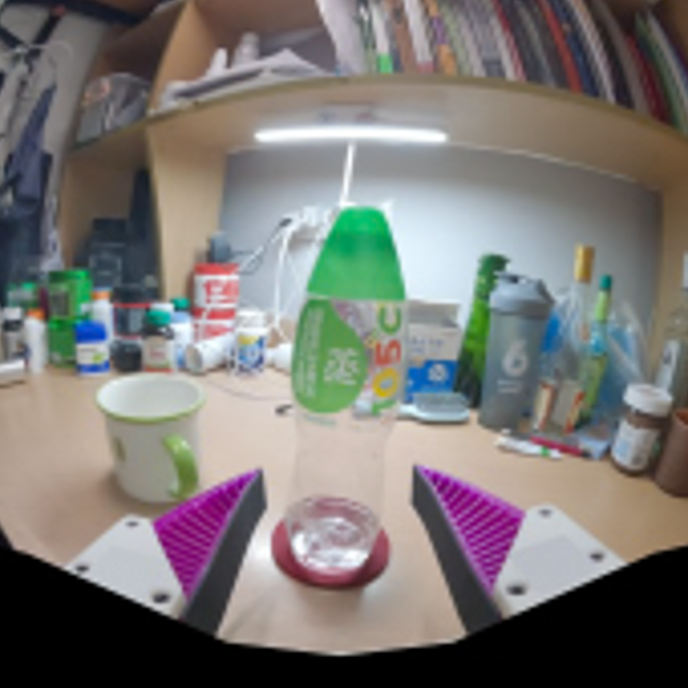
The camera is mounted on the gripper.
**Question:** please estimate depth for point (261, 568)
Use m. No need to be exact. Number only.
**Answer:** 0.21

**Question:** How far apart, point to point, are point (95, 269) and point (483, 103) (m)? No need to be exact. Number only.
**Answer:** 0.81

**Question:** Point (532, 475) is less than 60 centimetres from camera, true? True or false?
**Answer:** true

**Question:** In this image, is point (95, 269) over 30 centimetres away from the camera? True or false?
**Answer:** true

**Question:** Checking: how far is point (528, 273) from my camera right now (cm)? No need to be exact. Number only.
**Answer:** 64

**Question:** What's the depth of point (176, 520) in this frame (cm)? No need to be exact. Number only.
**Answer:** 10

